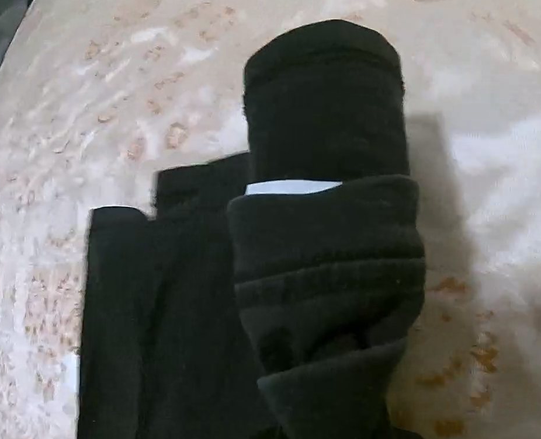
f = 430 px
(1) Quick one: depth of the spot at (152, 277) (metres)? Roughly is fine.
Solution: I'd say 0.24 metres.
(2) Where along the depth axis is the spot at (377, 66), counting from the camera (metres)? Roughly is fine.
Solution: Somewhere near 0.09 metres.
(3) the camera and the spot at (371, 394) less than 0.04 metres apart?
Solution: No.
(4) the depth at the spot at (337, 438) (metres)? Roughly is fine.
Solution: Estimated at 0.07 metres.
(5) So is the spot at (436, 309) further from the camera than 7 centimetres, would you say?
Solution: Yes.
